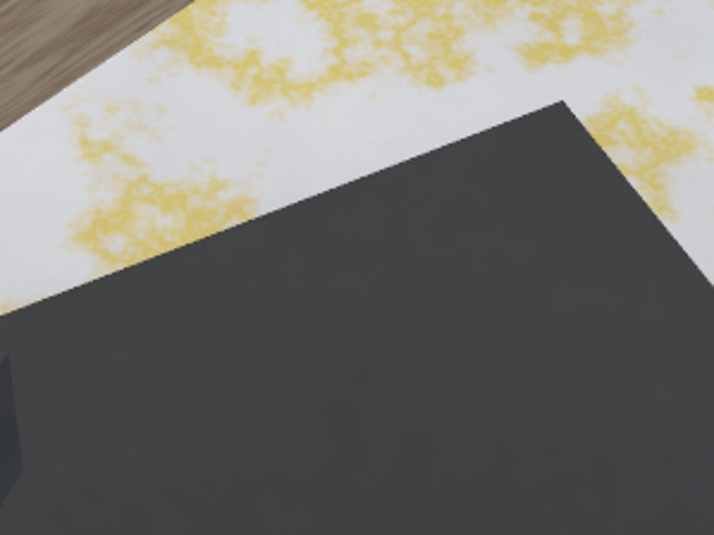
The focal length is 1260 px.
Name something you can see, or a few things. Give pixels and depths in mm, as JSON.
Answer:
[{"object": "box", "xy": [431, 454], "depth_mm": 224}]

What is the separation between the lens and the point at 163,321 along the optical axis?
24.2 centimetres

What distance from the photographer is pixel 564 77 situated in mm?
332

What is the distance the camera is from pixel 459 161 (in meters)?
0.265

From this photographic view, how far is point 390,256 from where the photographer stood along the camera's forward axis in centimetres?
25.0
